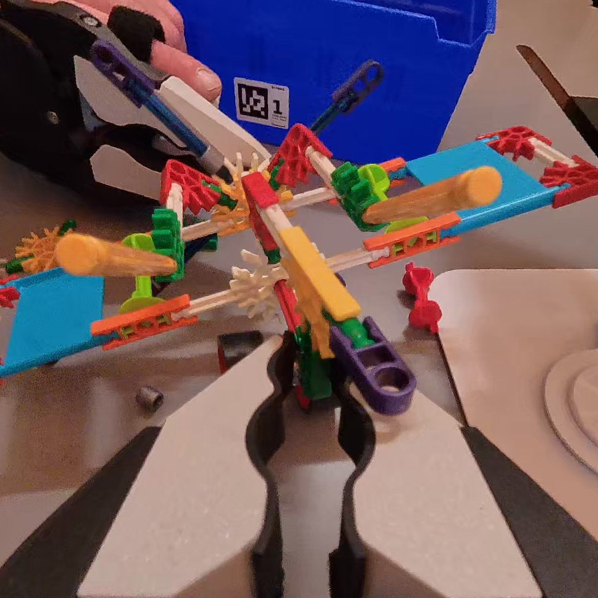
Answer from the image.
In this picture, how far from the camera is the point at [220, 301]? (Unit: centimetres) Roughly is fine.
18 cm
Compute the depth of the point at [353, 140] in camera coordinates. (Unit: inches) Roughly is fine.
14 in
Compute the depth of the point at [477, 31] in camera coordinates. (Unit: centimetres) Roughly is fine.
34 cm
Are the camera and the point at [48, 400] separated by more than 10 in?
No
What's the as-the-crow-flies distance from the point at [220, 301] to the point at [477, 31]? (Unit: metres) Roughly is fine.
0.28 m
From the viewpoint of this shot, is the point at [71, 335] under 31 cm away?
Yes
